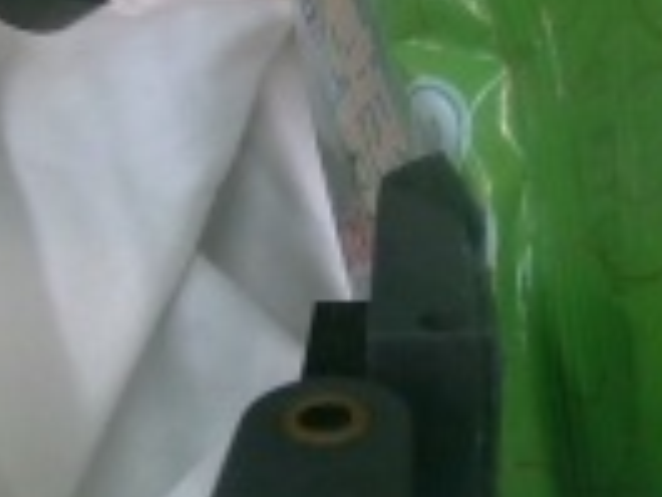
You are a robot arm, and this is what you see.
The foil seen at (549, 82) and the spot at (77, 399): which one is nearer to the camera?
foil seen at (549, 82)

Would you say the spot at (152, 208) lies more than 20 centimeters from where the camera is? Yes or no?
Yes

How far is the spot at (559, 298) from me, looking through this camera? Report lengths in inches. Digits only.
3.3

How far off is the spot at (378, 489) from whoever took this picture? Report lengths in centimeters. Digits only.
6.8

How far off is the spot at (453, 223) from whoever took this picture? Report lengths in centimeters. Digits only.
9.2

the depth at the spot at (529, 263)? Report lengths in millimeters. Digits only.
87

